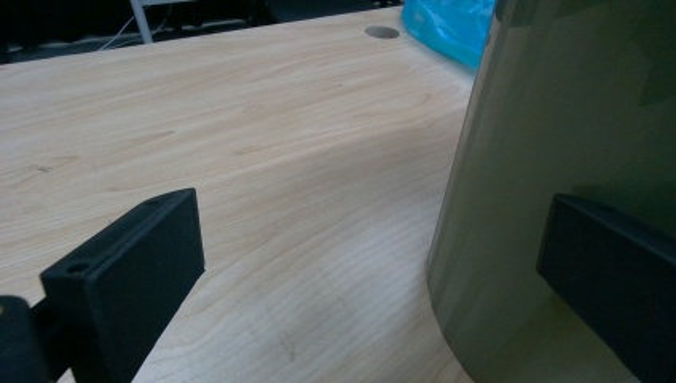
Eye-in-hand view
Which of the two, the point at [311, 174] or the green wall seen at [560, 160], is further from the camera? The point at [311, 174]
